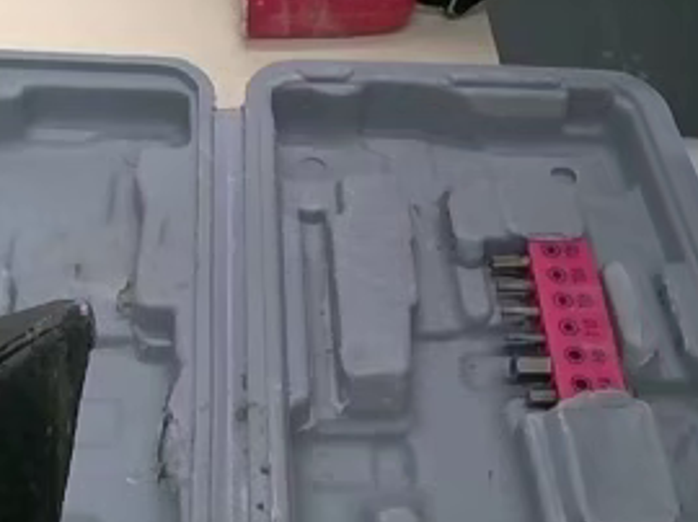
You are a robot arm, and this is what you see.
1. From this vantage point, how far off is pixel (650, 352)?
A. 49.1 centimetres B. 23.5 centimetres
B
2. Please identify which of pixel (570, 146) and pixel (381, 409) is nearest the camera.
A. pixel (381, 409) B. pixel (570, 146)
A
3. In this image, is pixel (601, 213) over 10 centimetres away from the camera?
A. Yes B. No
A
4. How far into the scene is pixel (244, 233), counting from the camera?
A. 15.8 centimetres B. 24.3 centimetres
B
